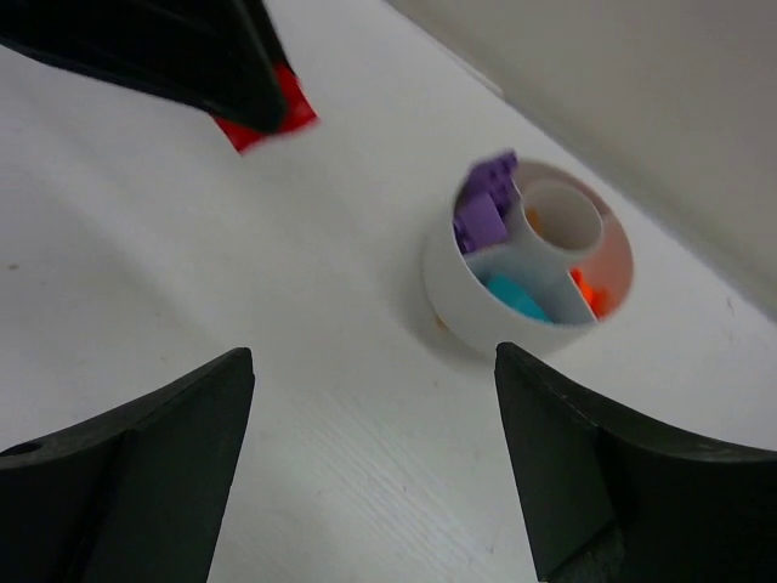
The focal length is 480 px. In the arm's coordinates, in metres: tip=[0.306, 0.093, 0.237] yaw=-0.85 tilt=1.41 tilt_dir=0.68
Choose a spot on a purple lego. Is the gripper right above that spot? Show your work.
Purple lego: at (478, 225)
Going straight down, the gripper lands at: (305, 476)
Gap right in the picture ≈ 0.091 m
Gap up in the picture ≈ 0.143 m
Picture right, in the arm's axes = (cos(yaw), sin(yaw)) = (cos(-0.85), sin(-0.85)) = (0.660, -0.751)
Picture up, in the arm's axes = (-sin(yaw), cos(yaw)) = (0.751, 0.660)
Move = gap right · picture right + gap up · picture up = 0.091 · (0.660, -0.751) + 0.143 · (0.751, 0.660) = (0.167, 0.026) m
New position = tip + move = (0.306, 0.093) + (0.167, 0.026) = (0.473, 0.119) m
Length of the move = √(0.167² + 0.026²) = 0.169 m
Lined up (within 0.02 m)? 0.169 ≥ 0.02, so no
